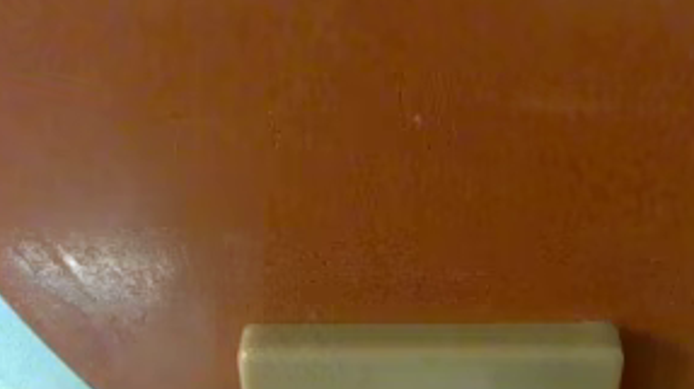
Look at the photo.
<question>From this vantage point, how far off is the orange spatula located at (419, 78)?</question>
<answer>The camera is 5.6 centimetres from the orange spatula located at (419, 78).</answer>
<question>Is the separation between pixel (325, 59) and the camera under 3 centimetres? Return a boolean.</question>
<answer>False</answer>
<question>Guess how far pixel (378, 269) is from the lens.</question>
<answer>I'd estimate 6.4 centimetres.</answer>
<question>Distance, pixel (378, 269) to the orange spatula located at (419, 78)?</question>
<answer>Around 1.7 centimetres.</answer>
